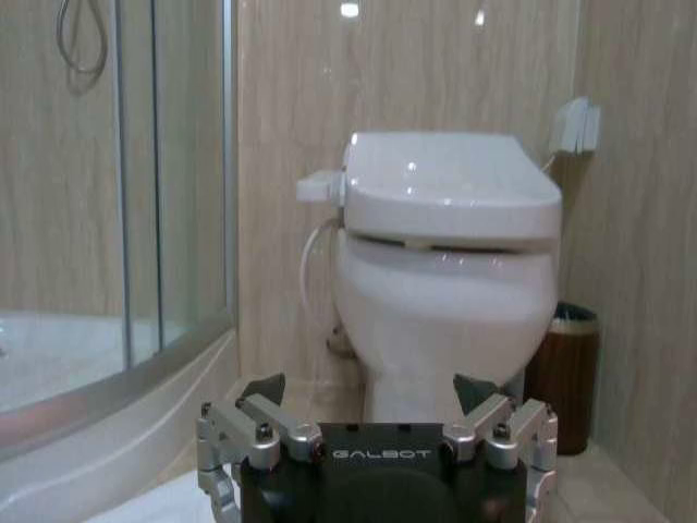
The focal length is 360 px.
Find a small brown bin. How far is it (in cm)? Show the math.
Pixel: (560, 375)
Opposite edges: (526, 375), (593, 381)
Span in pixels = √((593 - 526)² + (381 - 375)²) = 67 px
Real span ≈ 17.0 cm
Distance = focal length · real span / span in pixels = 360 · 17.0 / 67 = 91.3 cm
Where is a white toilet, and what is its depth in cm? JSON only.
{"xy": [447, 251], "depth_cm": 48.6}
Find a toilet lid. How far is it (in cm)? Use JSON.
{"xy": [447, 190], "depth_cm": 51.4}
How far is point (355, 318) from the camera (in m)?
0.627
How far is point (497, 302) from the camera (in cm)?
48.3
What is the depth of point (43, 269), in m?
1.236
